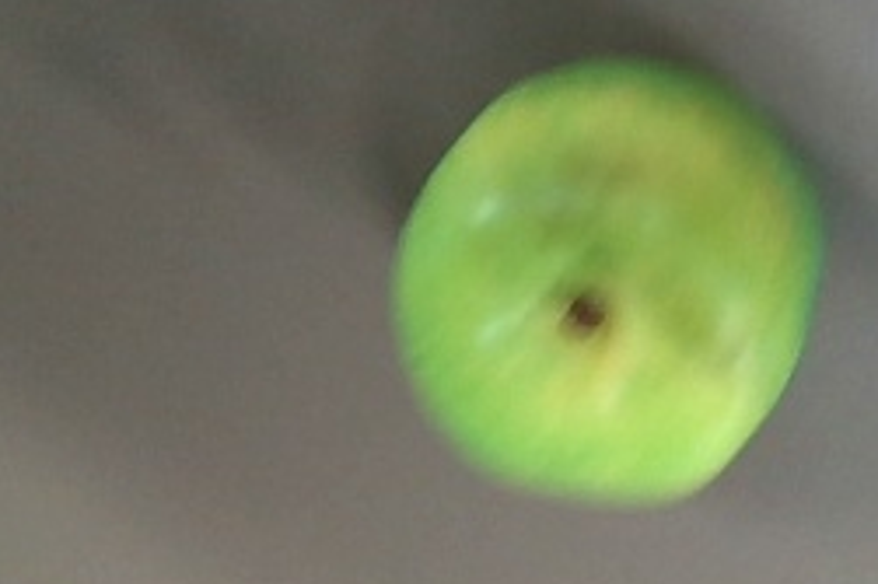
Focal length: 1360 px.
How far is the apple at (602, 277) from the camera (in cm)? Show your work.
Actual size ≈ 7.3 cm
Opposite edges: (404, 234), (811, 324)
Size in pixels = √((811 − 404)² + (324 − 234)²) = 417 px
Distance from the camera = focal length × actual size ÷ size in pixels = 1360 × 7.3 ÷ 417 = 23.8 cm
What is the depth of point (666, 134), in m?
0.226
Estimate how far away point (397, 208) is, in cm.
29.8
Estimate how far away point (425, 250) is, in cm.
23.5
